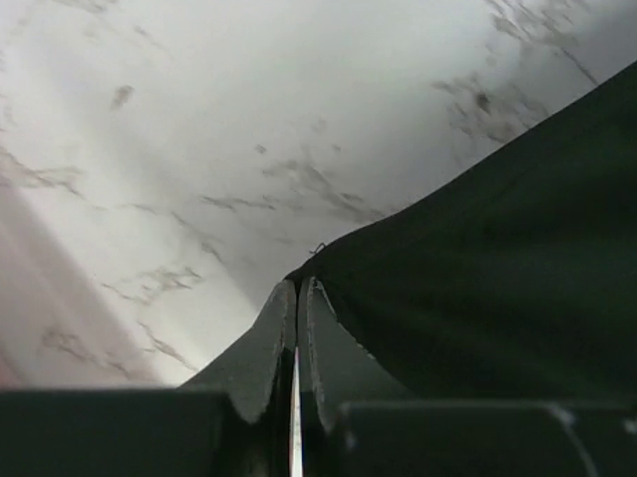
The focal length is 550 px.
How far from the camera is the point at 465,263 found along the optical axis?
23.7 cm

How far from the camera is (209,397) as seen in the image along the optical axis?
36 mm

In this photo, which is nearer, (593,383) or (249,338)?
(249,338)

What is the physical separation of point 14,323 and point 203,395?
24.6cm

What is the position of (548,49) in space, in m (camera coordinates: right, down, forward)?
(0.088, -0.073, 0.209)

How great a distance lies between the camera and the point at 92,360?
0.243 meters

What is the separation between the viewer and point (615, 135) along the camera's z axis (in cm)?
22.5

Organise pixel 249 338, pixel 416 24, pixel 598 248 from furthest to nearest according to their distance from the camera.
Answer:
pixel 598 248 → pixel 416 24 → pixel 249 338

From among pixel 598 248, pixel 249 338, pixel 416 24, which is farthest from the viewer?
pixel 598 248

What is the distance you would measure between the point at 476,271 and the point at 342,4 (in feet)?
0.405

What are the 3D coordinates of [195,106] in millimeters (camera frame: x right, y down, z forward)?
(-51, -54, 221)

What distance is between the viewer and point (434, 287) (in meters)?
0.239

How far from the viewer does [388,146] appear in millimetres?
219

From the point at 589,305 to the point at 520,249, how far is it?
3.8cm

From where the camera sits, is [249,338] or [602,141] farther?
[602,141]

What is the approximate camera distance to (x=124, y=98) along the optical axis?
0.223m

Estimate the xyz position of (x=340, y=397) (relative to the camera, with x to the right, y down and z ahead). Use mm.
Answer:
(3, 22, 77)

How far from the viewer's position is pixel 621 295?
235 mm

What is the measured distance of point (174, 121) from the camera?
223 mm

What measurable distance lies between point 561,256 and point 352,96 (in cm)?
11.2

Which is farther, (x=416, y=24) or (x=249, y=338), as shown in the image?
(x=416, y=24)

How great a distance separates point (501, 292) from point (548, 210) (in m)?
0.040

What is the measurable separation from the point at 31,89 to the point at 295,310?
0.174m
